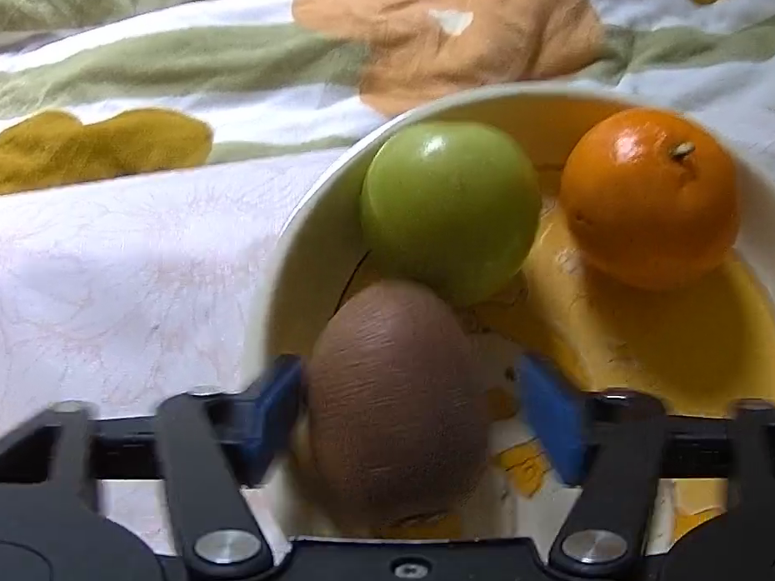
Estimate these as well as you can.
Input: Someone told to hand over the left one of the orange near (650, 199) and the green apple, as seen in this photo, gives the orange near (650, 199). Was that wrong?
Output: Yes
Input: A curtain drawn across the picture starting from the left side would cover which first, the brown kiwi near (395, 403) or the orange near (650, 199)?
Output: The brown kiwi
